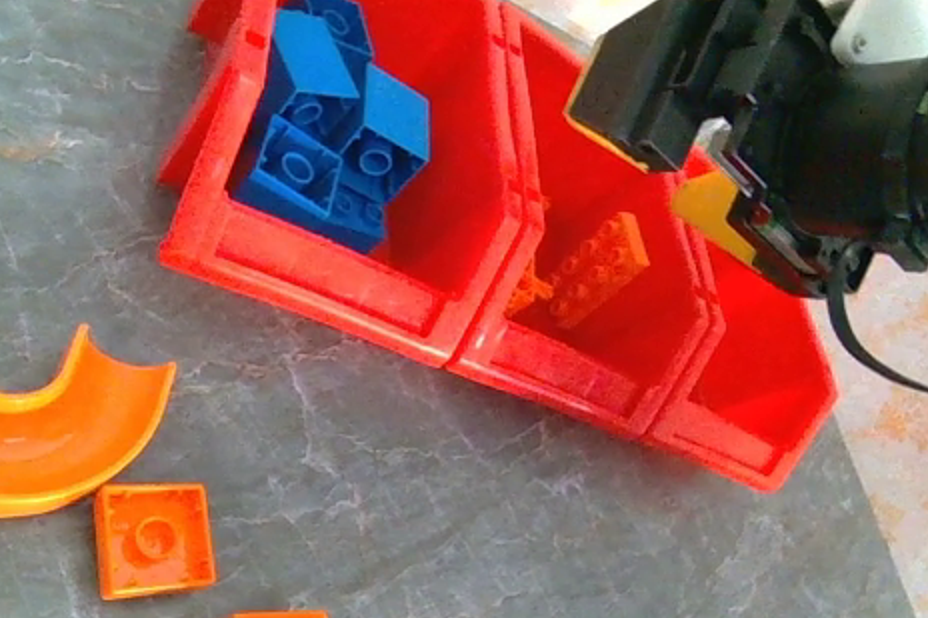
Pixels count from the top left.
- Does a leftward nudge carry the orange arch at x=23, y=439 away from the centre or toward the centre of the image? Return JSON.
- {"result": "away from the centre"}
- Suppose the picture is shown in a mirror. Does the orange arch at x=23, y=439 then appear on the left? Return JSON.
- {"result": "no"}
